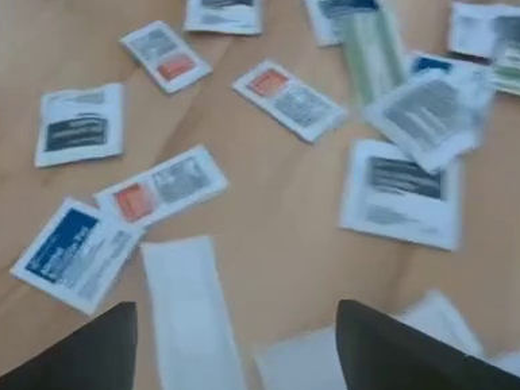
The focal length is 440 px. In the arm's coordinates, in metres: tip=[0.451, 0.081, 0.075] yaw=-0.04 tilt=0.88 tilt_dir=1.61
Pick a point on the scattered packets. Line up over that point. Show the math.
Scattered packets: at (196, 336)
Going straight down, the gripper lands at: (241, 386)
Error right in the picture ≈ -0.019 m
Error up in the picture ≈ 0.021 m
Picture right, in the arm's axes = (cos(yaw), sin(yaw)) = (cos(-0.04), sin(-0.04)) = (0.999, -0.040)
Picture up, in the arm's axes = (-sin(yaw), cos(yaw)) = (0.040, 0.999)
Move = error right · picture right + error up · picture up = -0.019 · (0.999, -0.040) + 0.021 · (0.040, 0.999) = (-0.018, 0.022) m
New position = tip + move = (0.451, 0.081) + (-0.018, 0.022) = (0.433, 0.103) m
Length of the move = √((-0.018)² + 0.022²) = 0.028 m
Lined up before the move (within 0.02 m)? 0.028 ≥ 0.02, so no
